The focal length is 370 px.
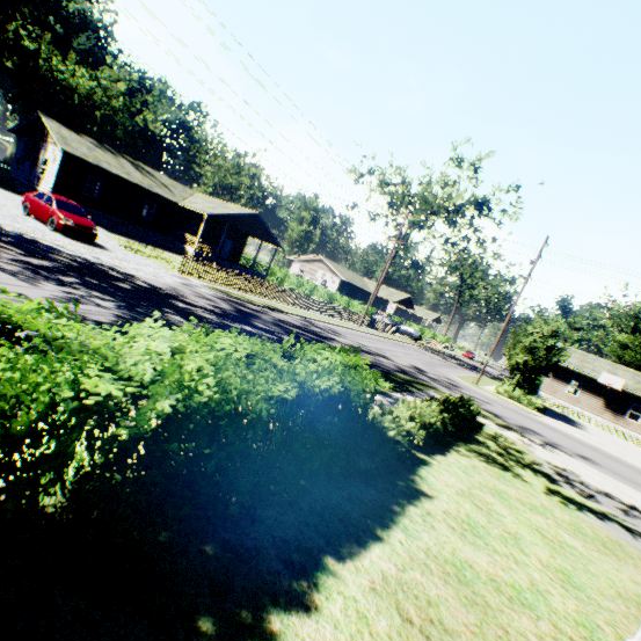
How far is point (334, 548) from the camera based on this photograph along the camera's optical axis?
419 centimetres

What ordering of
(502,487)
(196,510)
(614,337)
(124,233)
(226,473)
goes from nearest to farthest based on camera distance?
(196,510), (226,473), (502,487), (124,233), (614,337)

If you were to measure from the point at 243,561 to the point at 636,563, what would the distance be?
8.49m

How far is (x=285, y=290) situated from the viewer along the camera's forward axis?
29193mm

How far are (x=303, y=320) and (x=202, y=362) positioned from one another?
2115 cm

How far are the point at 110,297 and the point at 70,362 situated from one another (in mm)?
9741

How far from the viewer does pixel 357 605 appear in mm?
3533

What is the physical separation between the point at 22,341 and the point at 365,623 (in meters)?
3.79

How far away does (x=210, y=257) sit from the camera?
35700 mm

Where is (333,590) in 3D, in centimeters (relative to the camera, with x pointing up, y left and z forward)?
(-268, -13, 359)

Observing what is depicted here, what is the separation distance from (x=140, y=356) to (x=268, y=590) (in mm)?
2415

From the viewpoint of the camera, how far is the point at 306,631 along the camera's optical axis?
10.0ft

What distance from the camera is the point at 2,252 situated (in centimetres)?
1071

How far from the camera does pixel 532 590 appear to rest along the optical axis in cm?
499

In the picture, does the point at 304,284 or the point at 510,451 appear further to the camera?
the point at 304,284

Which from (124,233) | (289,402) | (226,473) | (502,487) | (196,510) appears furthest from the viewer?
(124,233)

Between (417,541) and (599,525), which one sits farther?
(599,525)

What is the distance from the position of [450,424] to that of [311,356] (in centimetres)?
765

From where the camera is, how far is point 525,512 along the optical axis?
7.62 metres

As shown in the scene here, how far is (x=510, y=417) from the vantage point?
1966cm

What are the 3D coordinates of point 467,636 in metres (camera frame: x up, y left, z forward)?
(-3.24, -1.51, 3.72)

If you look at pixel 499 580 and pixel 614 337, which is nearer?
pixel 499 580

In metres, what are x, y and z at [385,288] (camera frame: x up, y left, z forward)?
(5.92, -12.02, 69.34)
